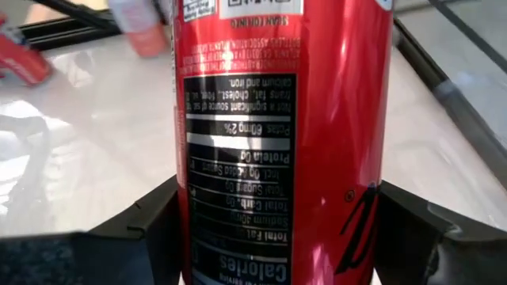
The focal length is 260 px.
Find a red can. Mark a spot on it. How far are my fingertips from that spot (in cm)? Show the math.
Where the fingertips would meet: pixel (278, 185), depth ≈ 10.9 cm
Red can: pixel (282, 59), depth ≈ 6.2 cm
Ahead = object depth − fingertip depth = 6.2 − 10.9 = -4.7 cm
Right of the fingertips ≈ -0.4 cm
Down from the fingertips ≈ -3.8 cm
Distance = √(ahead² + right² + down²) = √((-4.7)² + (-0.4)² + (-3.8)²) = 6.1 cm
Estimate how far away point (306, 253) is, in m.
0.068
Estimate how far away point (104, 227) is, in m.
0.062
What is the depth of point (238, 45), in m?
0.063
